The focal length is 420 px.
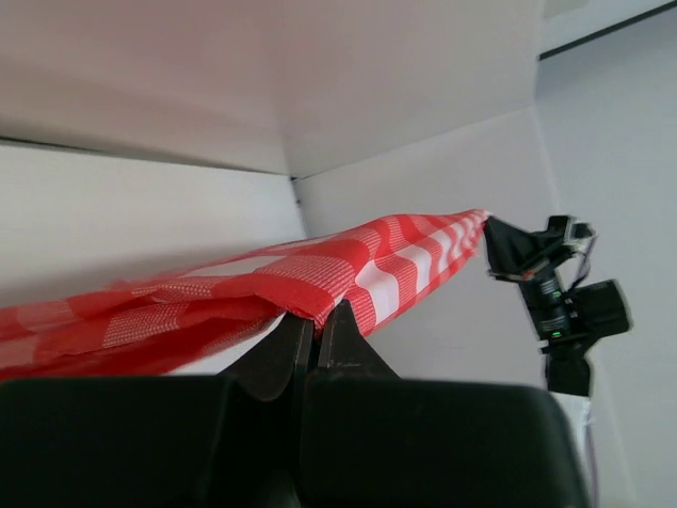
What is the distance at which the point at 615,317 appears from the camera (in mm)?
546

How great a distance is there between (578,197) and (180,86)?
76.9cm

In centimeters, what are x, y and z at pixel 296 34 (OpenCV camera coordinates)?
(-3.8, -20.1, 38.5)

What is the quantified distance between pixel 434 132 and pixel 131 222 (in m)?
0.634

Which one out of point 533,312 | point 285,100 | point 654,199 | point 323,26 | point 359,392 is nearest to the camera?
point 359,392

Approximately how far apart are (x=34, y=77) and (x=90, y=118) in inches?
4.17

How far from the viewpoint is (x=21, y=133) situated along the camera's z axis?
1.504 ft

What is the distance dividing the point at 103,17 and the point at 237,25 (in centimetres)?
9.9

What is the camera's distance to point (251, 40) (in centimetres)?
37.5

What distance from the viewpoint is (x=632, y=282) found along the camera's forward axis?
82.0 cm

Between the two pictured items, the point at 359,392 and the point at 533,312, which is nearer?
the point at 359,392

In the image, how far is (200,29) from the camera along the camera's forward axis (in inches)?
13.44

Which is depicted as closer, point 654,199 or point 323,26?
point 323,26

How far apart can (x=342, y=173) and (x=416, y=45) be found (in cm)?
57.6

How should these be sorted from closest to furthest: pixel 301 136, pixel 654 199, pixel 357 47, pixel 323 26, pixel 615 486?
pixel 323 26
pixel 357 47
pixel 301 136
pixel 654 199
pixel 615 486

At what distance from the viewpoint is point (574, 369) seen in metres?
0.572

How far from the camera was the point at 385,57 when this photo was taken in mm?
478

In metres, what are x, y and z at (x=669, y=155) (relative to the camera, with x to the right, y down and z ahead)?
(0.616, -0.184, 0.774)

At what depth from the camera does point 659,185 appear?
785 mm

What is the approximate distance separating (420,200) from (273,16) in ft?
2.197

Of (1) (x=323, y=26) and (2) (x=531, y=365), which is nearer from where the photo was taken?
(1) (x=323, y=26)

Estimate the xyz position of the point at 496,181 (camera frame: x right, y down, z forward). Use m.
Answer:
(0.339, -0.154, 0.899)

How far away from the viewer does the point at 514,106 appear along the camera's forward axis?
0.831 metres
